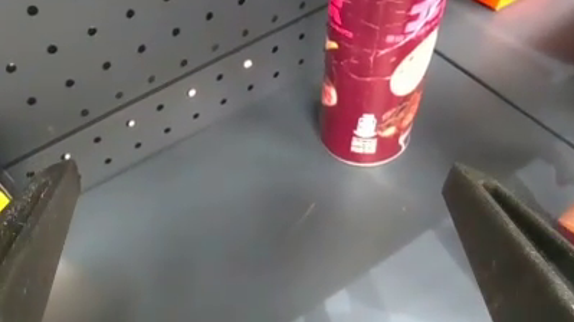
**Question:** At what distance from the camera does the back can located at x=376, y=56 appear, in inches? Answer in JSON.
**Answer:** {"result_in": 10.5}

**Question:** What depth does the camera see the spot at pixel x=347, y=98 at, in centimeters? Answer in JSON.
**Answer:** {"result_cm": 29.8}

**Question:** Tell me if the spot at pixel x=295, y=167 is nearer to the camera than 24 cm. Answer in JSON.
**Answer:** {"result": false}

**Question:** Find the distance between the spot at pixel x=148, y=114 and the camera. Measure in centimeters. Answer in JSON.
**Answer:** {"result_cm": 32.2}

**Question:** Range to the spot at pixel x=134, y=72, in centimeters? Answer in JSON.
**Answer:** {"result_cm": 29.4}

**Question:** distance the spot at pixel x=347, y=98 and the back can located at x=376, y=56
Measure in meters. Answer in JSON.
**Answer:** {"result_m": 0.037}

